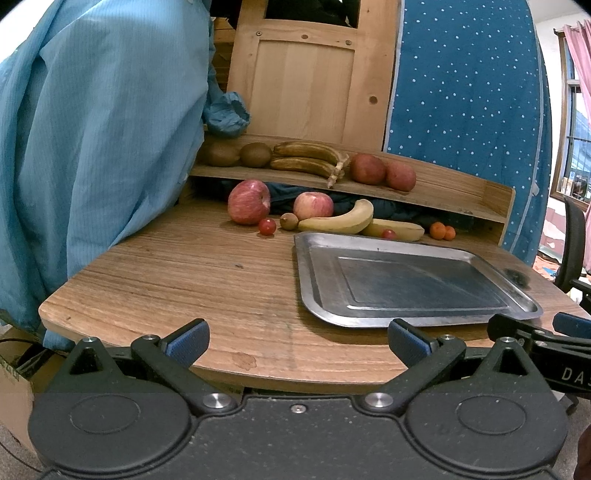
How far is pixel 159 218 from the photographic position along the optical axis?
38.1 cm

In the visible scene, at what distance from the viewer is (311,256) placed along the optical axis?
1.068ft

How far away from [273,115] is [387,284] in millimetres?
429

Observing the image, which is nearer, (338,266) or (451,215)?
(338,266)

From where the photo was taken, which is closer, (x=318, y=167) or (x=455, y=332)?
(x=455, y=332)

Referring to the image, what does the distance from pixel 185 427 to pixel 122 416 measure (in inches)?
0.64

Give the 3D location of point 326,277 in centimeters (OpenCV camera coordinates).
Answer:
(2.9, 2.4, 28.4)

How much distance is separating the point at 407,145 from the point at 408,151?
14 mm

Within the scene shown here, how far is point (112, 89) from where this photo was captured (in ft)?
0.734

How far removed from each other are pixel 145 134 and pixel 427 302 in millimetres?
379

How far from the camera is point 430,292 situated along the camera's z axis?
278 mm

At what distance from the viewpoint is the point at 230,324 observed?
19.5 cm

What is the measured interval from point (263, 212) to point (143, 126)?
8.10 inches

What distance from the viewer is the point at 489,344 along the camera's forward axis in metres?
0.195

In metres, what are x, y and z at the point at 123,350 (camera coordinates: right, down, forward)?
(-0.064, 0.035, 0.083)

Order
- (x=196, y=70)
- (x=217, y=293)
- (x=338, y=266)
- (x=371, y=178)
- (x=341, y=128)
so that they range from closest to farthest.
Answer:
1. (x=217, y=293)
2. (x=338, y=266)
3. (x=196, y=70)
4. (x=371, y=178)
5. (x=341, y=128)

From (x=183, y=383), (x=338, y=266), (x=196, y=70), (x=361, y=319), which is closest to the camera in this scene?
(x=183, y=383)

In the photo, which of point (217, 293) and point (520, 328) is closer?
point (520, 328)

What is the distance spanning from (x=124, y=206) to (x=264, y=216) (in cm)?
19.4

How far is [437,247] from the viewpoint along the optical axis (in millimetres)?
385

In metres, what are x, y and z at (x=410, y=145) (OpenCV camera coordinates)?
(0.251, -0.244, 0.546)

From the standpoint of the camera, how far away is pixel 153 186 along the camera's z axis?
1.082 ft

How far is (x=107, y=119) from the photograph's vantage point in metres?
0.230
